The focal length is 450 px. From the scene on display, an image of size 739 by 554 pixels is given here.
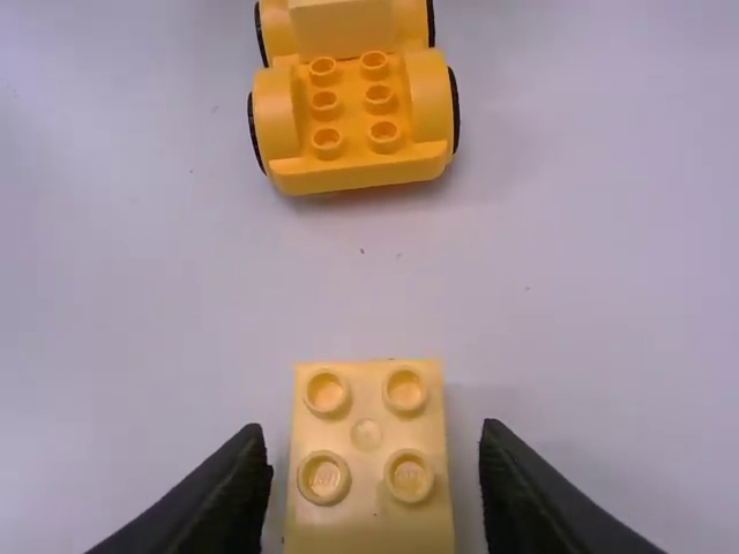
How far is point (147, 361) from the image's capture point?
0.404 ft

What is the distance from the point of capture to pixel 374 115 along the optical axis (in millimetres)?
133

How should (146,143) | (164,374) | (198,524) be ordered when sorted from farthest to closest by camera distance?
(146,143) > (164,374) > (198,524)

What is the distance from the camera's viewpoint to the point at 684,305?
11.9 cm

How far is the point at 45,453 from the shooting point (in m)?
0.113

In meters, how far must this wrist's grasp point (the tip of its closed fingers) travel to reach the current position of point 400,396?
0.012

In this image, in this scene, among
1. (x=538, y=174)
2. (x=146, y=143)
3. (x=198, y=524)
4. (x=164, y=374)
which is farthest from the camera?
(x=146, y=143)

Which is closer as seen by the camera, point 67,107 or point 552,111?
point 552,111

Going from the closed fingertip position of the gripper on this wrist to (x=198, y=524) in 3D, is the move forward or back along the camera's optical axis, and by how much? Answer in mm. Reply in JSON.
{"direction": "back", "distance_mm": 35}

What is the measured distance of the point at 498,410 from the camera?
110 millimetres

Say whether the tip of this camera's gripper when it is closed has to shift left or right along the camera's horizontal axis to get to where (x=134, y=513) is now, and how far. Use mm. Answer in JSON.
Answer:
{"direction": "left", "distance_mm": 56}

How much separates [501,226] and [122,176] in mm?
130

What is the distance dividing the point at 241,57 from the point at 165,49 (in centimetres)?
3.7

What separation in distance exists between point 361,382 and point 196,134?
120 millimetres

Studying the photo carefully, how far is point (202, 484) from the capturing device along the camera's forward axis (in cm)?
6.7

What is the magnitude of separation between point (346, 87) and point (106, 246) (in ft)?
0.300

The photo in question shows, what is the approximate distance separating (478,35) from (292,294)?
0.132 meters

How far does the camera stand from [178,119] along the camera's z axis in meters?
0.170

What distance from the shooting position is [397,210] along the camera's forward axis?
14.1 cm

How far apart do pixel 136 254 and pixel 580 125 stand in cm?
15.1

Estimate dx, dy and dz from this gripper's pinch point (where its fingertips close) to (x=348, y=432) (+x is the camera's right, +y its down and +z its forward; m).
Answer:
(-0.005, -0.005, -0.004)

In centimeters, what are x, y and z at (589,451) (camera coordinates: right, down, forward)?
(5.0, 3.9, 10.3)

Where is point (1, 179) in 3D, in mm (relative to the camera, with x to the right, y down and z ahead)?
(-134, -37, 162)

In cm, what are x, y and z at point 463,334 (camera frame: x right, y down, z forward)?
(2.4, 1.4, 12.0)

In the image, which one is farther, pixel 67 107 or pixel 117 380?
pixel 67 107

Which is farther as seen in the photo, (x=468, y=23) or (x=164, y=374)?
(x=468, y=23)

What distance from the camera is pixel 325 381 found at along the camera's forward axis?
9.6 centimetres
